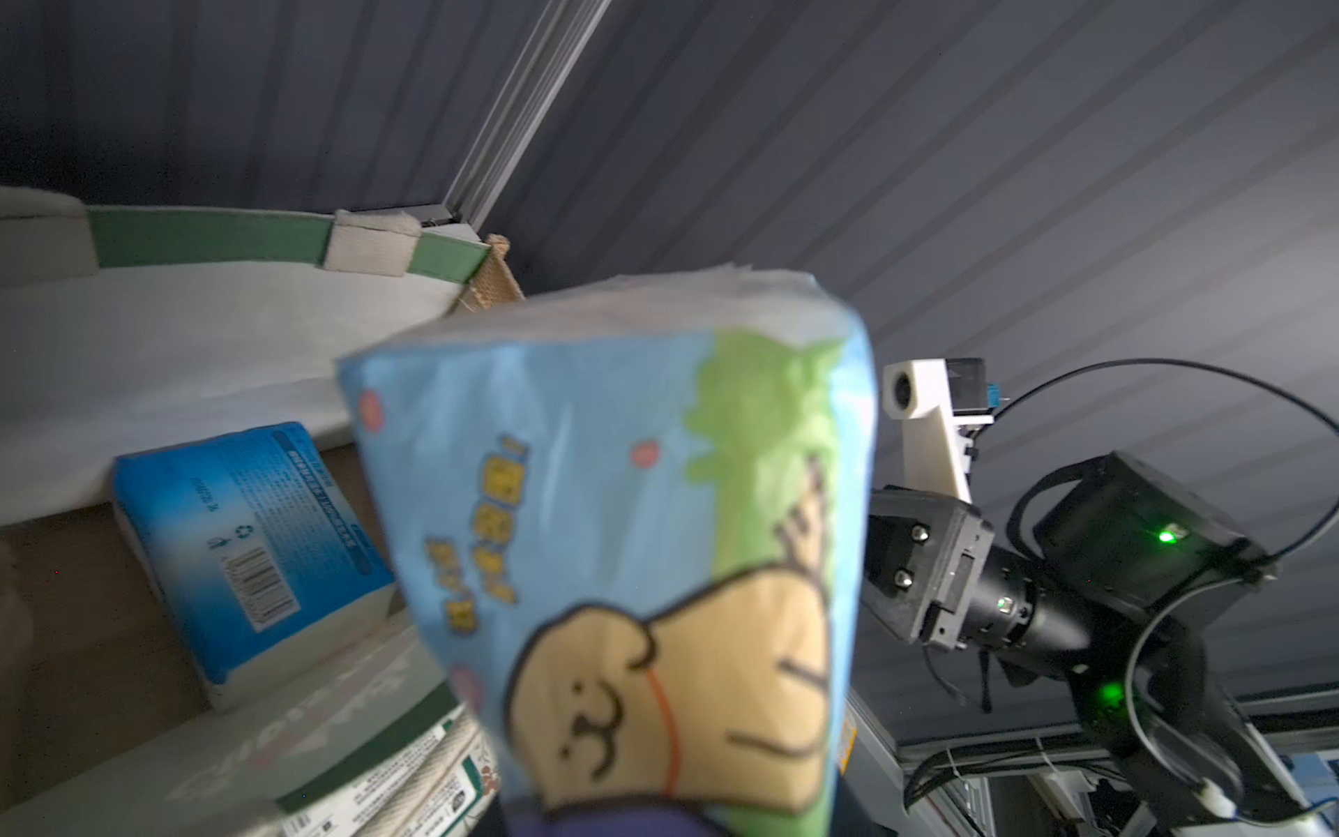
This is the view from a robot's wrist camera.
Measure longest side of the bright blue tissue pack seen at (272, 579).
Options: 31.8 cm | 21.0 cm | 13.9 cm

13.9 cm

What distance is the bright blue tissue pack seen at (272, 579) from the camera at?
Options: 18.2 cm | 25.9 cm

25.9 cm

